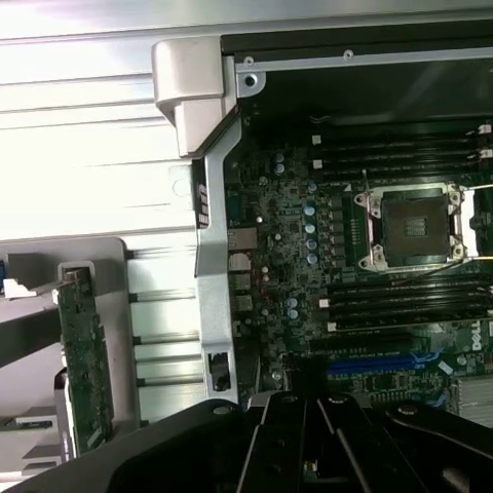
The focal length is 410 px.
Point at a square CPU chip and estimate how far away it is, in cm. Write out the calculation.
Pixel: (416, 221)
Edges: (384, 229), (448, 226)
Size in pixels = √((448 - 384)² + (229 - 226)²) = 64 px
True size ≈ 5.7 cm
Distance from the camera = focal length · true size / size in pixels = 410 · 5.7 / 64 = 36.5 cm
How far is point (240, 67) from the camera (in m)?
0.20
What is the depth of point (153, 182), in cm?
36.7
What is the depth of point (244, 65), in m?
0.20
